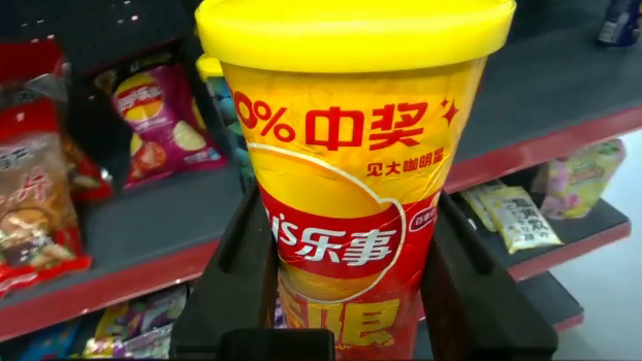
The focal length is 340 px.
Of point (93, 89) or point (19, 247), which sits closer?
point (19, 247)

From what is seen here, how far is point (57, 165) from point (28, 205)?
0.228 feet

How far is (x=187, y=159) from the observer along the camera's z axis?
54.2cm

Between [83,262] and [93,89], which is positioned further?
[93,89]

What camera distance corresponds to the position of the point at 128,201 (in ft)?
1.751

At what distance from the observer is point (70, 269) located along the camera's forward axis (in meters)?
0.435

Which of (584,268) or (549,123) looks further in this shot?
(584,268)

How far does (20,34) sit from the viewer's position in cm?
51.0

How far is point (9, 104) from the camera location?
0.519 metres

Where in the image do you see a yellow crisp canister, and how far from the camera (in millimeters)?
(349, 128), 61 millimeters

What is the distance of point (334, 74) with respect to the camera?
5.6cm

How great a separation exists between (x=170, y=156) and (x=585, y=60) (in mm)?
778

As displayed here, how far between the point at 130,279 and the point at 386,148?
47.4cm

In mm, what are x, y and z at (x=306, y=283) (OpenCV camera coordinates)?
(-4, 28, 91)

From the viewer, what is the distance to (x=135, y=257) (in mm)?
439

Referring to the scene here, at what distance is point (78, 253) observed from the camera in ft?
1.454

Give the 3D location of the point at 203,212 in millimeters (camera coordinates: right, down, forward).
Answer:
(-168, 47, 481)

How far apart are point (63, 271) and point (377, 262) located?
507 millimetres
